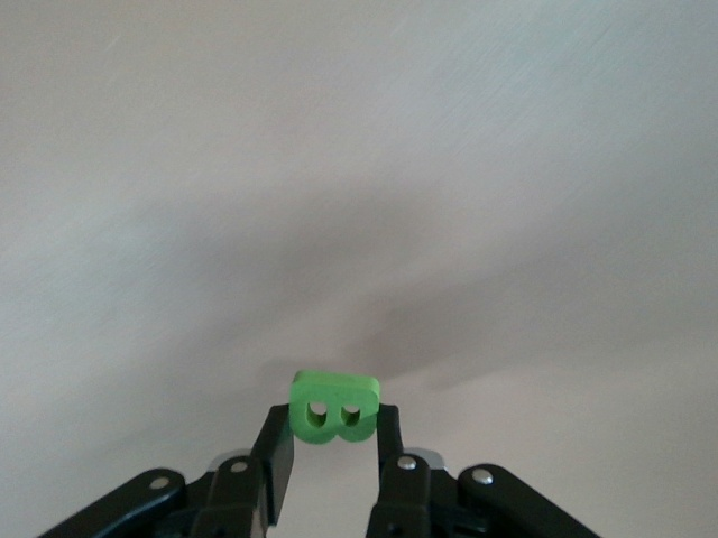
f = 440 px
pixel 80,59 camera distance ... 17 centimeters
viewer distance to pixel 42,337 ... 19 centimeters
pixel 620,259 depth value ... 18 centimeters
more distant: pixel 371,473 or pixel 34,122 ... pixel 371,473
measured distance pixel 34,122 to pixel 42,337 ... 9 centimeters
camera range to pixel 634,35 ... 16 centimeters
